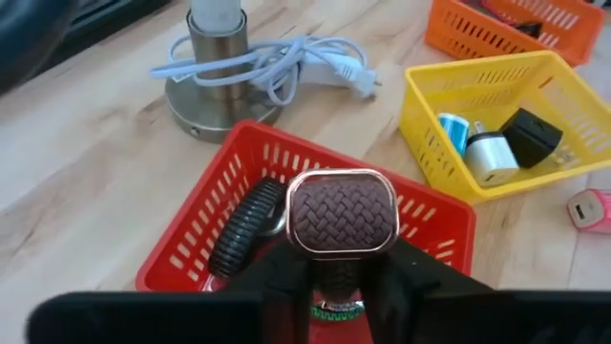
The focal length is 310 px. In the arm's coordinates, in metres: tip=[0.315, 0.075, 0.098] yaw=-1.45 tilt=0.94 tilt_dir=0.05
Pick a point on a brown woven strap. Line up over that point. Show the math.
Brown woven strap: pixel (341, 212)
Spot straight below the gripper: (336, 229)
Offset right in the image ≈ -0.006 m
Offset up in the image ≈ -0.013 m (measured in the arm's xy plane; from this camera angle, the point appears above the landing spot)
Image right, in the arm's axes = (cos(yaw), sin(yaw)) = (cos(-1.45), sin(-1.45)) = (0.121, -0.993)
Image up, in the arm's axes = (-sin(yaw), cos(yaw)) = (0.993, 0.121)
Move = offset right × image right + offset up × image up = -0.006 × (0.121, -0.993) + (-0.013) × (0.993, 0.121) = (-0.014, 0.004) m
New position = tip + move = (0.315, 0.075) + (-0.014, 0.004) = (0.301, 0.079) m
Length of the move = √((-0.014)² + 0.004²) = 0.015 m
Lined up already (within 0.02 m)? 0.015 < 0.02, so yes
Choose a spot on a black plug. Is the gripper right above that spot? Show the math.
Black plug: pixel (533, 134)
Spot straight below the gripper: (336, 229)
Offset right in the image ≈ 0.180 m
Offset up in the image ≈ 0.120 m
Image right, in the arm's axes = (cos(yaw), sin(yaw)) = (cos(-1.45), sin(-1.45)) = (0.121, -0.993)
Image up, in the arm's axes = (-sin(yaw), cos(yaw)) = (0.993, 0.121)
Move = offset right × image right + offset up × image up = 0.180 × (0.121, -0.993) + 0.120 × (0.993, 0.121) = (0.141, -0.164) m
New position = tip + move = (0.315, 0.075) + (0.141, -0.164) = (0.456, -0.089) m
Length of the move = √(0.141² + (-0.164)²) = 0.216 m
Lined up (within 0.02 m)? 0.216 ≥ 0.02, so no
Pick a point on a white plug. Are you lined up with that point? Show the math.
White plug: pixel (492, 157)
Spot straight below the gripper: (336, 229)
Offset right in the image ≈ 0.140 m
Offset up in the image ≈ 0.098 m
Image right, in the arm's axes = (cos(yaw), sin(yaw)) = (cos(-1.45), sin(-1.45)) = (0.121, -0.993)
Image up, in the arm's axes = (-sin(yaw), cos(yaw)) = (0.993, 0.121)
Move = offset right × image right + offset up × image up = 0.140 × (0.121, -0.993) + 0.098 × (0.993, 0.121) = (0.114, -0.127) m
New position = tip + move = (0.315, 0.075) + (0.114, -0.127) = (0.429, -0.052) m
Length of the move = √(0.114² + (-0.127)²) = 0.171 m
Lined up (within 0.02 m)? 0.171 ≥ 0.02, so no
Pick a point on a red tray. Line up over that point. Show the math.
Red tray: pixel (191, 250)
Spot straight below the gripper: (336, 229)
Offset right in the image ≈ -0.068 m
Offset up in the image ≈ 0.015 m (measured in the arm's xy plane; from this camera angle, the point appears below the landing spot)
Image right, in the arm's axes = (cos(yaw), sin(yaw)) = (cos(-1.45), sin(-1.45)) = (0.121, -0.993)
Image up, in the arm's axes = (-sin(yaw), cos(yaw)) = (0.993, 0.121)
Move = offset right × image right + offset up × image up = -0.068 × (0.121, -0.993) + 0.015 × (0.993, 0.121) = (0.007, 0.069) m
New position = tip + move = (0.315, 0.075) + (0.007, 0.069) = (0.322, 0.144) m
Length of the move = √(0.007² + 0.069²) = 0.069 m
Lined up already (within 0.02 m)? 0.069 ≥ 0.02, so no
